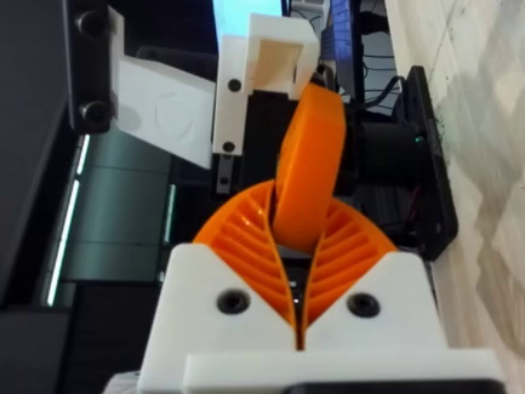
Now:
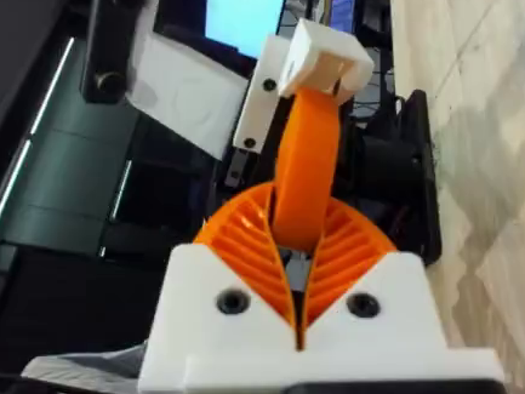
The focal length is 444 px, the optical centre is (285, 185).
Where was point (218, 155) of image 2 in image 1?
[205, 164]
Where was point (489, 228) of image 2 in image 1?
[498, 195]
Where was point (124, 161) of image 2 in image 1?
[167, 186]
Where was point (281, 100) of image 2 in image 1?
[249, 98]
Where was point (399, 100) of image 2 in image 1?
[399, 79]
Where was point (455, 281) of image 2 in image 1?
[474, 256]
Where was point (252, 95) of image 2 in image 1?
[220, 98]
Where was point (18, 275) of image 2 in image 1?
[80, 310]
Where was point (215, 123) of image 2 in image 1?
[195, 133]
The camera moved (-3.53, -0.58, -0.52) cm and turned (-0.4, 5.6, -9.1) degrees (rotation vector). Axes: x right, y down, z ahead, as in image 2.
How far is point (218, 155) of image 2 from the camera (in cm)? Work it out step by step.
Match in image 1: (205, 164)
Lens distortion: small
Without the rotation = (205, 164) rotated by (0.4, -5.6, 9.1) degrees = (164, 144)
Disparity in x = 164 - 218 = -54 px
Pixels from centre = 164 - 285 = -121 px
Depth = (focal length × move right - pixels from centre × move ahead) / disparity = (444 × (-3.53) - (-121) × (-0.52)) / (-54) = (-1567.32 - 62.92) / (-54) = -1630.24 / (-54) = 30.2 cm
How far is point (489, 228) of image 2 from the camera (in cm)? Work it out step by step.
Match in image 1: (498, 195)
Lens distortion: small
Without the rotation = (498, 195) rotated by (0.4, -5.6, 9.1) degrees = (443, 220)
Disparity in x = 443 - 489 = -46 px
Pixels from centre = 443 - 285 = 158 px
Depth = (focal length × move right - pixels from centre × move ahead) / disparity = (444 × (-3.53) - 158 × (-0.52)) / (-46) = (-1567.32 - (-82.16)) / (-46) = -1485.16 / (-46) = 32.3 cm
